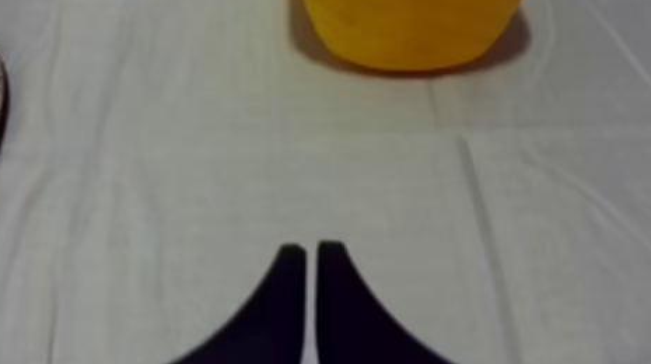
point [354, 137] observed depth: 33.2 cm
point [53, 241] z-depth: 28.7 cm
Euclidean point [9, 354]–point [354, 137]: 23.9 cm
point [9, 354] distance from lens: 24.6 cm
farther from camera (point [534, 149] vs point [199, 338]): Point [534, 149]
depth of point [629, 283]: 27.2 cm
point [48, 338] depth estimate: 25.3 cm
